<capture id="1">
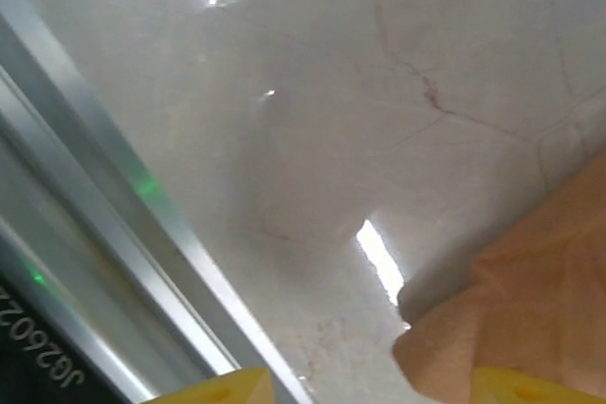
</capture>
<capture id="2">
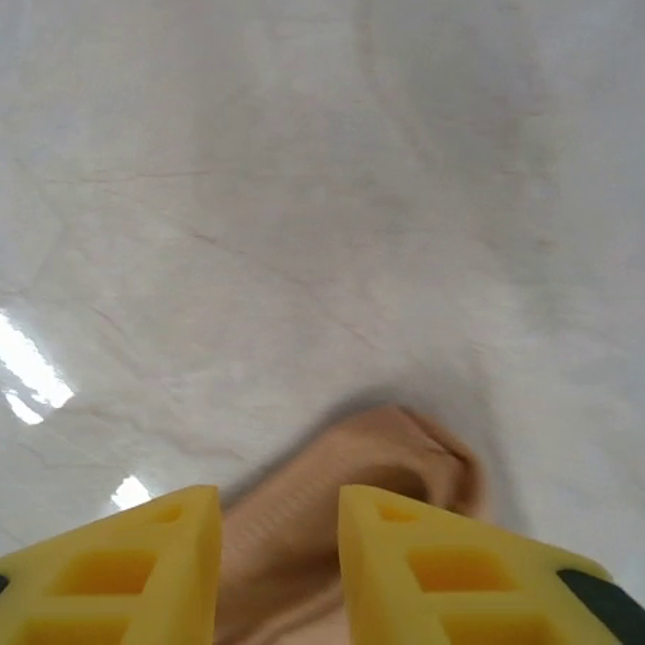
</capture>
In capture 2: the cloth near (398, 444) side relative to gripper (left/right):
right
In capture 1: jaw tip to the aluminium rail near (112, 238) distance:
3 in
